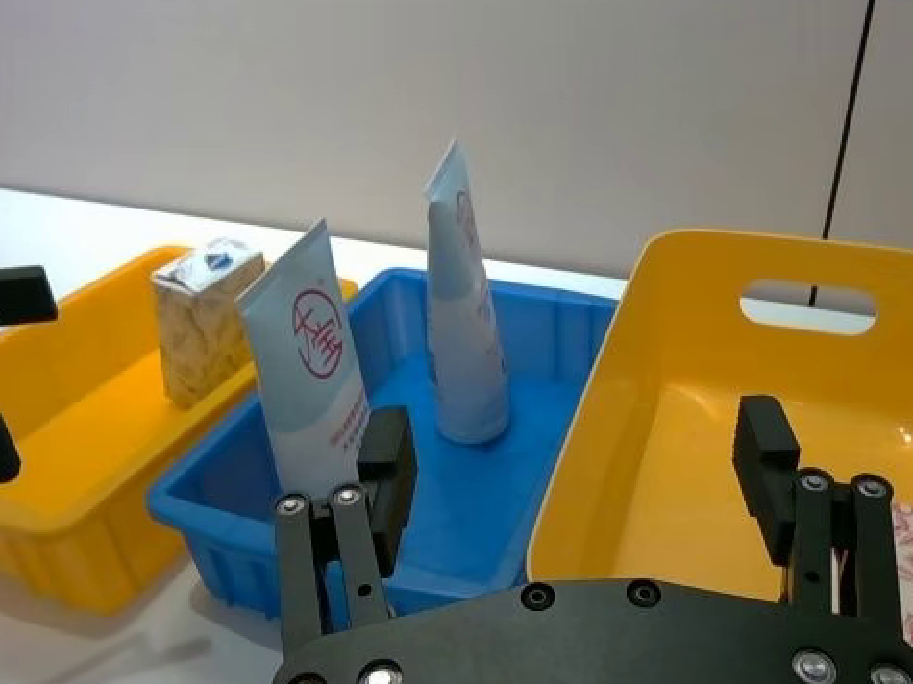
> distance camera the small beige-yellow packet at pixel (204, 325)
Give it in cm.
roughly 42.4cm
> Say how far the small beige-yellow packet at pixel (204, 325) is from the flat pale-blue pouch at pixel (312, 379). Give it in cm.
roughly 15.4cm
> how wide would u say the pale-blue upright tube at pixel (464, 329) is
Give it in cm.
roughly 3.4cm
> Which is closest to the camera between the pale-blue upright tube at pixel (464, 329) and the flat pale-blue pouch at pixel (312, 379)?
the flat pale-blue pouch
